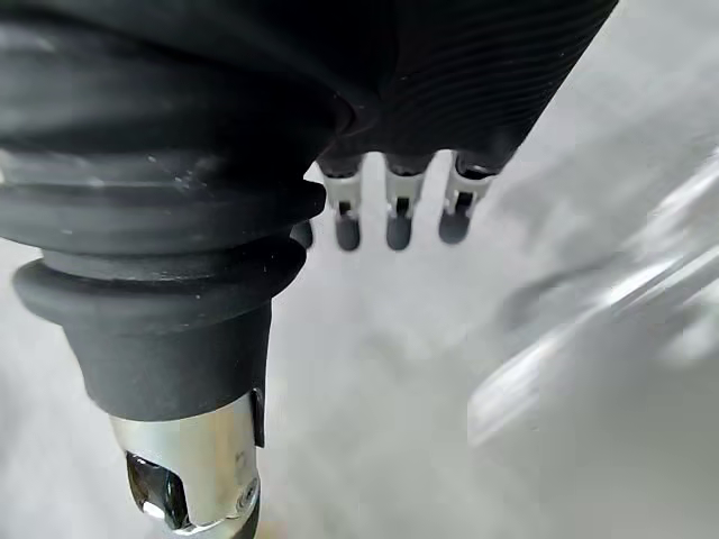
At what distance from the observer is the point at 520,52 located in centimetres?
6.8

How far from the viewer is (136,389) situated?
0.067 m

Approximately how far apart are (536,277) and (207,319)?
0.550 m

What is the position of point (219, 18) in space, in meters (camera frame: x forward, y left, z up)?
(0.044, 0.017, 0.035)

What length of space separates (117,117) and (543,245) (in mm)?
574

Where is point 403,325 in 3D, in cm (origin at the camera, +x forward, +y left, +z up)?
(57.2, -8.9, -7.1)

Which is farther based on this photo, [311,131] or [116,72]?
[311,131]

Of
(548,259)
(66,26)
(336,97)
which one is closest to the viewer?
(66,26)

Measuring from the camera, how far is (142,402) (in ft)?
0.224

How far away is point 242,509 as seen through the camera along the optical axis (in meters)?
0.091

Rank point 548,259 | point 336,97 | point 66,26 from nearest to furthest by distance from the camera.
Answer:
point 66,26, point 336,97, point 548,259

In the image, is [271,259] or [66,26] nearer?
[66,26]

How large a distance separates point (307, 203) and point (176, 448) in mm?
60

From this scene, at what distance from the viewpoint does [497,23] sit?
0.201ft

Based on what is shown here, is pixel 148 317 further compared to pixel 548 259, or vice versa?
pixel 548 259

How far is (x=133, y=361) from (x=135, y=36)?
52mm

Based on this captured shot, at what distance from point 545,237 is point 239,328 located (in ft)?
1.824

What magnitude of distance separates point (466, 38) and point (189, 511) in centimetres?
12.0

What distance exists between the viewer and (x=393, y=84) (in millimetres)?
74

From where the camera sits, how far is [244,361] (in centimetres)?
7.6

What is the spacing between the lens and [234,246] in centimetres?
5.9

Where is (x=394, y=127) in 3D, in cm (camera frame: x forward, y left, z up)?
(9.2, -1.2, 4.2)

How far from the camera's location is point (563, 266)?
50.8cm
